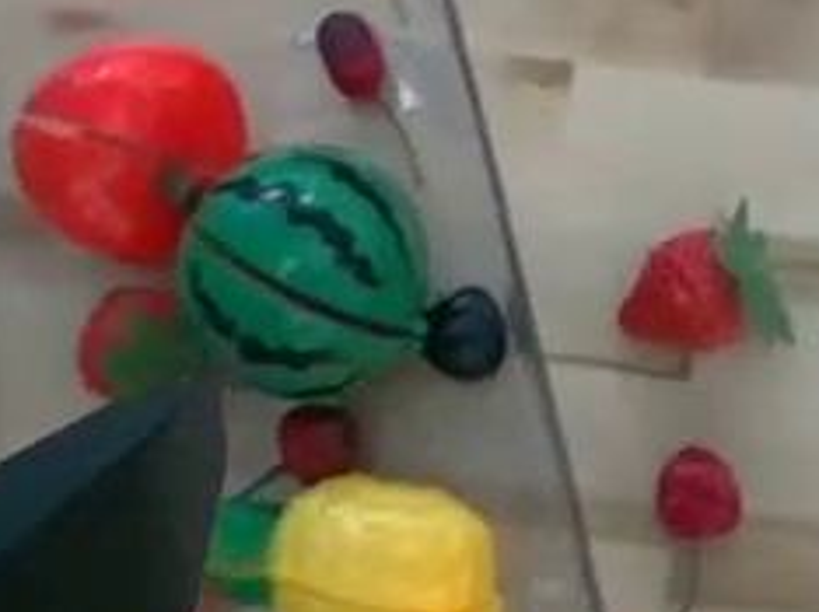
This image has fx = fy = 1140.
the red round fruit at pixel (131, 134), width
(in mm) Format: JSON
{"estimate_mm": 44}
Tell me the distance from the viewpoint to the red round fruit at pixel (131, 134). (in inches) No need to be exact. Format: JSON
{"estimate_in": 11}
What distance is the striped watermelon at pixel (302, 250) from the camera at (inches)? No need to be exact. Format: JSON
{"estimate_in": 10}
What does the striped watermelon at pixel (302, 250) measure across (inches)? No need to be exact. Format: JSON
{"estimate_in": 2}
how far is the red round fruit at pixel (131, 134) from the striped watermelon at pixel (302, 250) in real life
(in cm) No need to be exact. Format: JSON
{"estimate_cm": 6}
